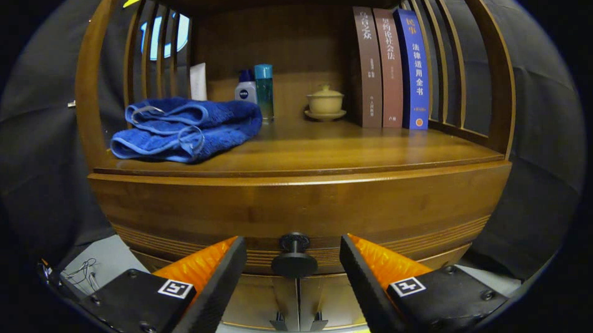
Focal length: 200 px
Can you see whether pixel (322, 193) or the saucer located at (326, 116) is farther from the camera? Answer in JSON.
{"result": "saucer located at (326, 116)"}

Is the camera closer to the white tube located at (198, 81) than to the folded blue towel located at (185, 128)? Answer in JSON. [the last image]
{"result": false}

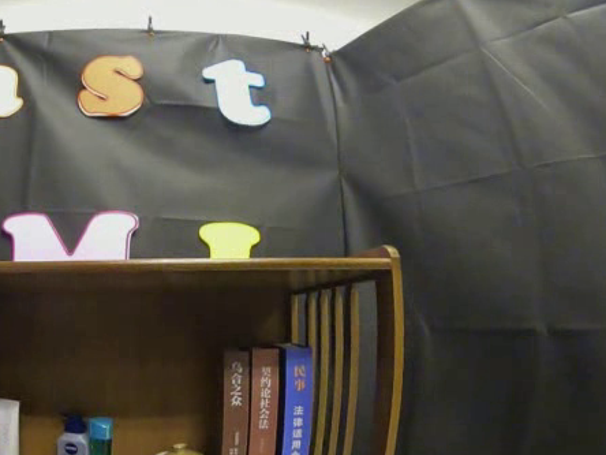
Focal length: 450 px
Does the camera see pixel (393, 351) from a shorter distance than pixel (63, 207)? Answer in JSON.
{"result": true}

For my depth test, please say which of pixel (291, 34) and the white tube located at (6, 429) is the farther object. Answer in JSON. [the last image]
{"result": "pixel (291, 34)"}

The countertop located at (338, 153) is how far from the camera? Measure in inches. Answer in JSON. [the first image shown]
{"result_in": 7.9}

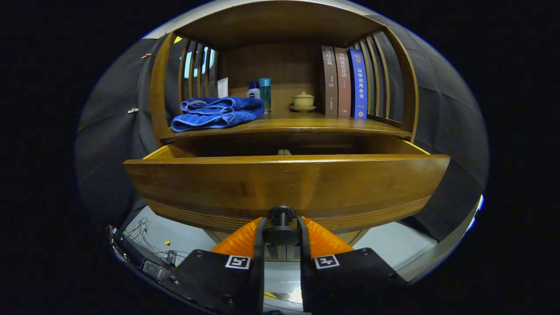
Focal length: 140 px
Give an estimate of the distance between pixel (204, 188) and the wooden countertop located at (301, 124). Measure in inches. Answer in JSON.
{"result_in": 7.4}

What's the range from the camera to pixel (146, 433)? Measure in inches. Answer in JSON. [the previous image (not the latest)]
{"result_in": 25.6}

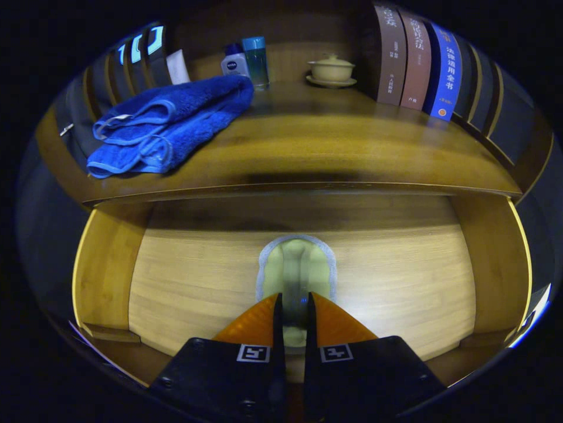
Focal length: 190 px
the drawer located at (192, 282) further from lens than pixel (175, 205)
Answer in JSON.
{"result": false}

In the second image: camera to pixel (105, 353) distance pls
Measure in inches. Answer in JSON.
{"result_in": 26.4}

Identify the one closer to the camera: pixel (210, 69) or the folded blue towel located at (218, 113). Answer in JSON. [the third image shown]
{"result": "folded blue towel located at (218, 113)"}

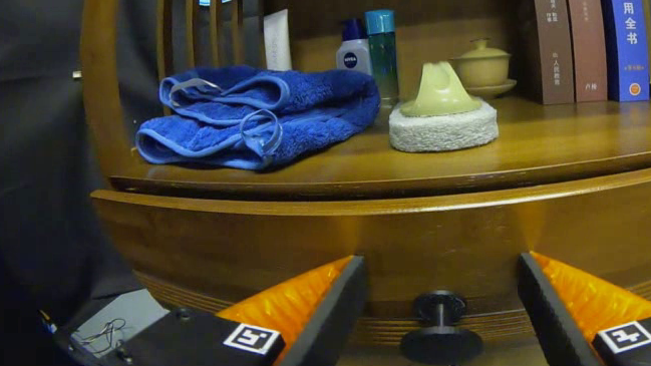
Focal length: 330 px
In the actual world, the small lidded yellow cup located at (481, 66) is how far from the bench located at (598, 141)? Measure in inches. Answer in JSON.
{"result_in": 9.0}

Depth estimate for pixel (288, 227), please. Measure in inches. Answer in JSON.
{"result_in": 6.0}

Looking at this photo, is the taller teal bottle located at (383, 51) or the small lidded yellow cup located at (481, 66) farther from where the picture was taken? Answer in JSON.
{"result": "taller teal bottle"}

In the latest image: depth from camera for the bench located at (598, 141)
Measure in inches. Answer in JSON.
{"result_in": 5.4}

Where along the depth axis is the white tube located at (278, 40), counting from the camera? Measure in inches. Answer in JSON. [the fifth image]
{"result_in": 16.8}

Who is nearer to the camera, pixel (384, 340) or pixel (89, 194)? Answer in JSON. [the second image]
{"result": "pixel (384, 340)"}

